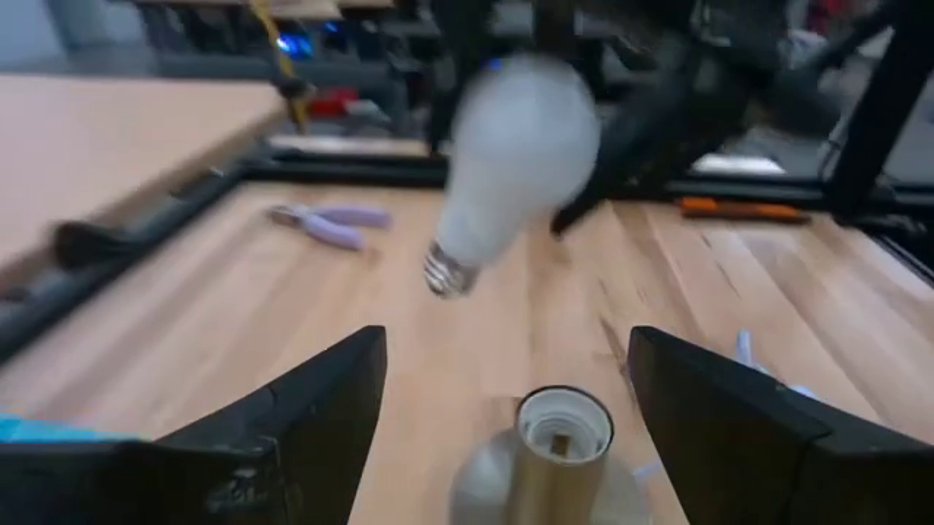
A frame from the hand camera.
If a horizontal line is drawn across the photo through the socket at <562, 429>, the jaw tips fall above it.
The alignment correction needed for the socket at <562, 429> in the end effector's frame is 0.03 metres right and 0.08 metres down.
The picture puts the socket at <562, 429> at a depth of 0.20 metres.
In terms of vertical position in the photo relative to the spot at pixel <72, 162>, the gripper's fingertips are further down.
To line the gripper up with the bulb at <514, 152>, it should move 0.01 metres right and 0.04 metres up.
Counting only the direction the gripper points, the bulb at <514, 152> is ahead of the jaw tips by 0.08 metres.
